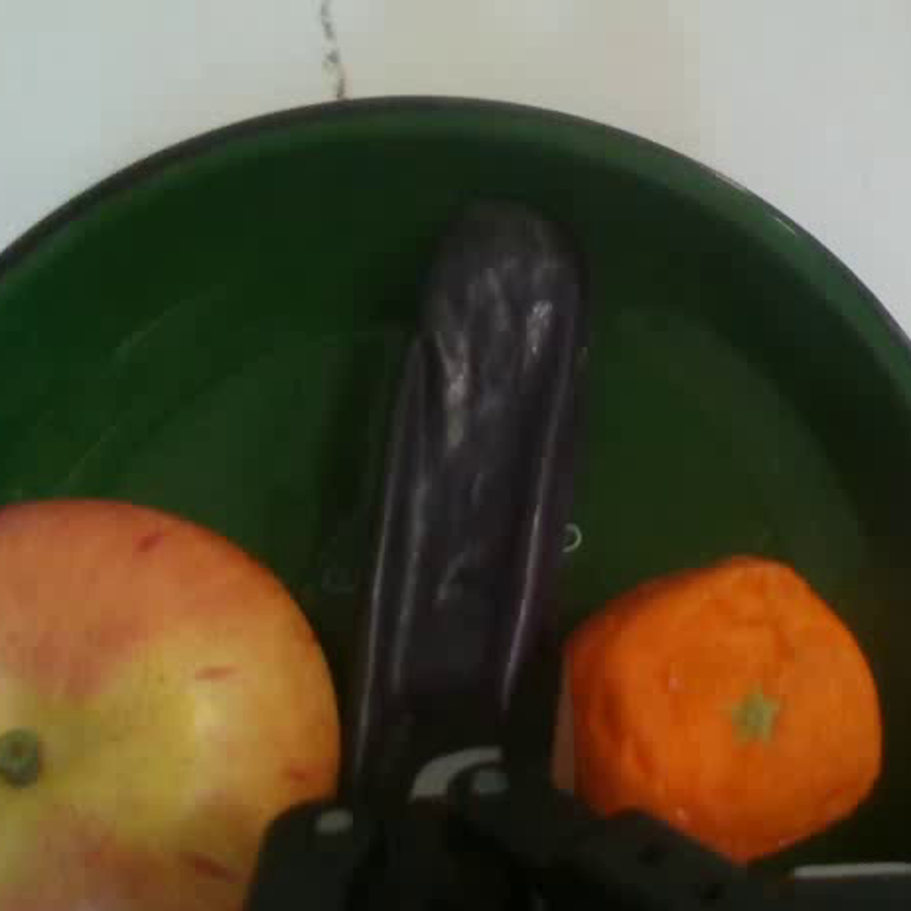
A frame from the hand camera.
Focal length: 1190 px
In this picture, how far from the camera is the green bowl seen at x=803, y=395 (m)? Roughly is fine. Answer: 0.25
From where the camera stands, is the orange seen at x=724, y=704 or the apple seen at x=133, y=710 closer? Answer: apple
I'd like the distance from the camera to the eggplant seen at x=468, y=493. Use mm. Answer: 215
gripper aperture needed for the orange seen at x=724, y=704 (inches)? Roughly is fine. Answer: 2
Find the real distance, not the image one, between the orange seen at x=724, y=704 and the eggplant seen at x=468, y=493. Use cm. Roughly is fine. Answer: 6
